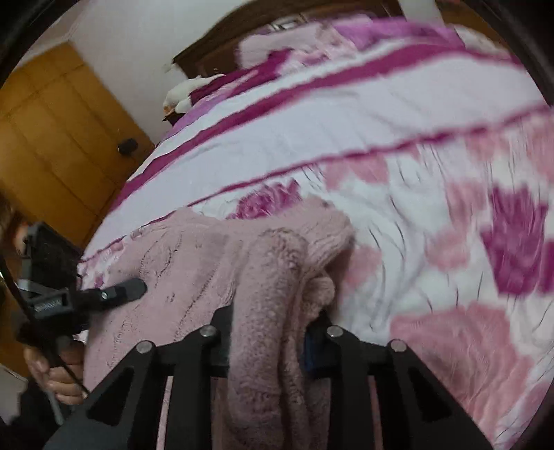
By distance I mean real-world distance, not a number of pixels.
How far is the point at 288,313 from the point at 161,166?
1.901ft

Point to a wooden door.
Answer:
[58, 128]

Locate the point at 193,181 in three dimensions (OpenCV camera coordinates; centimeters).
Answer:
(-12.0, -8.9, 32.0)

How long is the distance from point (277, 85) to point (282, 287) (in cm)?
61.0

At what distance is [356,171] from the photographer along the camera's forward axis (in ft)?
0.534

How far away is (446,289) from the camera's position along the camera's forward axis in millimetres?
81

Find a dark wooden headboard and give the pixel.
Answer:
[242, 31]

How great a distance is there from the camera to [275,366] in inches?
2.61

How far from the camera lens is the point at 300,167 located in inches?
8.14

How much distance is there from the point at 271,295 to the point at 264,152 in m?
0.227

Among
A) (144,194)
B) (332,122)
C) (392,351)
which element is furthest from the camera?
(144,194)

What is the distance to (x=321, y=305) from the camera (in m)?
0.091

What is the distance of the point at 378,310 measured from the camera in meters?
0.097

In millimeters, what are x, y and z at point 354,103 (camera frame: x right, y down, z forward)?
(118, -181, 230)

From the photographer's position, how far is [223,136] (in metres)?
0.386

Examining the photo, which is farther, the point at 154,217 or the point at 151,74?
the point at 151,74

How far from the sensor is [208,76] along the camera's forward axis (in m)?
1.418

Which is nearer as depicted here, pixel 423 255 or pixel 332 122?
pixel 423 255
